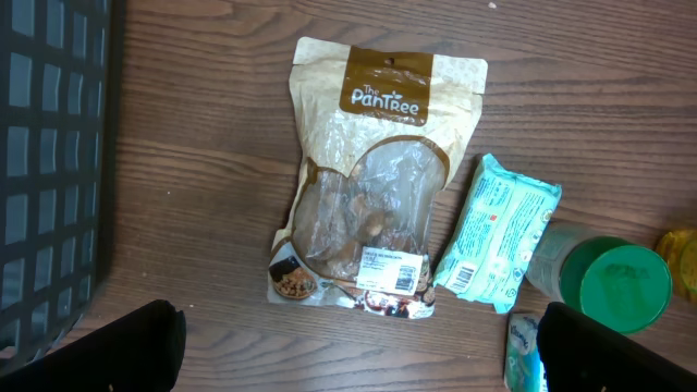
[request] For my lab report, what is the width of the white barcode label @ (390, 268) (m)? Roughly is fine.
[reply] 0.05 meters
